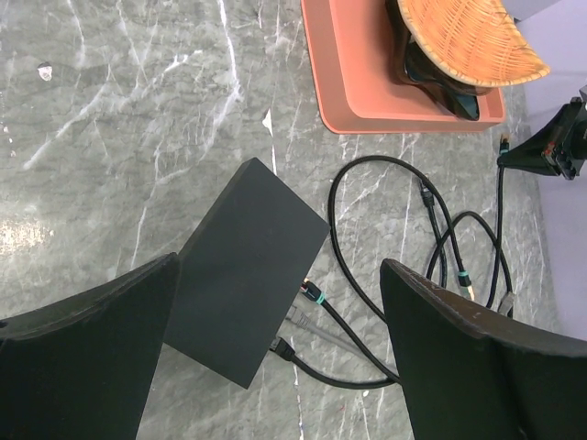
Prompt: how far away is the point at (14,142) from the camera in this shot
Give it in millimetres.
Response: ~229 mm

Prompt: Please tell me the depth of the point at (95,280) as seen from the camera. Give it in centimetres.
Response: ~24.7 cm

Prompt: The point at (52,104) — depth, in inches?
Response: ~9.6 in

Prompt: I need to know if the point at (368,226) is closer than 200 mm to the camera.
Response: no

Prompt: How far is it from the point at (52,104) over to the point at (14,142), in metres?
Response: ~0.036 m

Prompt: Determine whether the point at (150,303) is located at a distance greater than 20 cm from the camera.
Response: no

